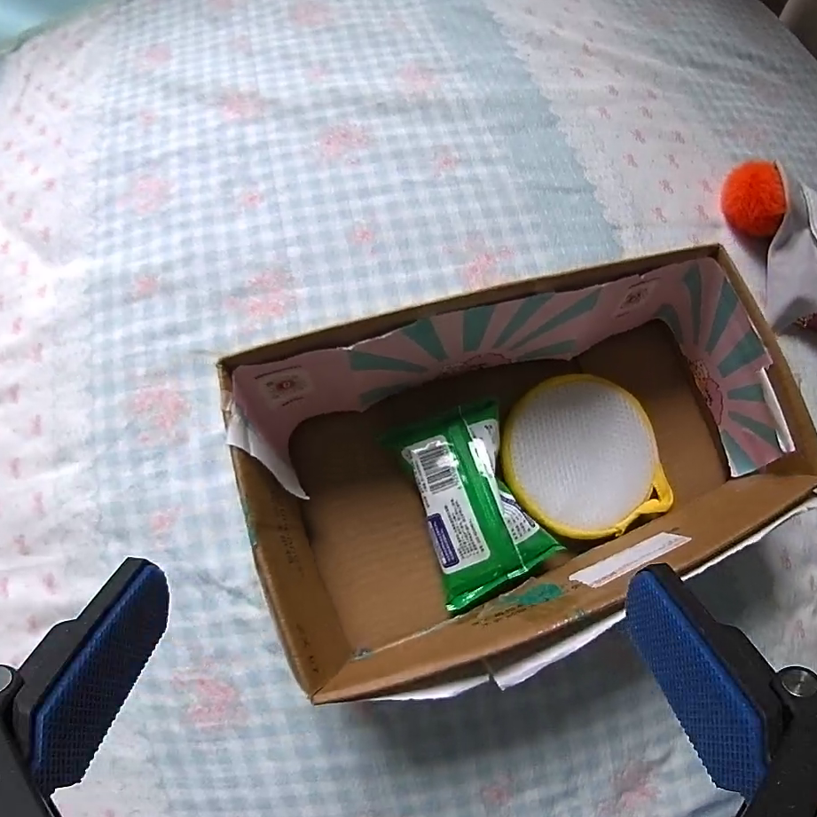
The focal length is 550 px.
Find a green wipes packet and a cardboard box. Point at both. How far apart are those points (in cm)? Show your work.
Green wipes packet: pixel (485, 541), depth ≈ 30.5 cm
Cardboard box: pixel (347, 565), depth ≈ 32.6 cm
Offset in the image plane ≈ 8.4 cm
Depth offset = 32.6 − 30.5 = 2.1 cm
Total distance = √(offset in the image plane² + depth offset²) = √(8.4² + 2.1²) = 8.7 cm
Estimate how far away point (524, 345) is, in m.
0.342
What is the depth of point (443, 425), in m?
0.332
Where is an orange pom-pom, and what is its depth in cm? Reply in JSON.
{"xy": [751, 200], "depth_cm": 38.1}
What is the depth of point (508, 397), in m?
0.361
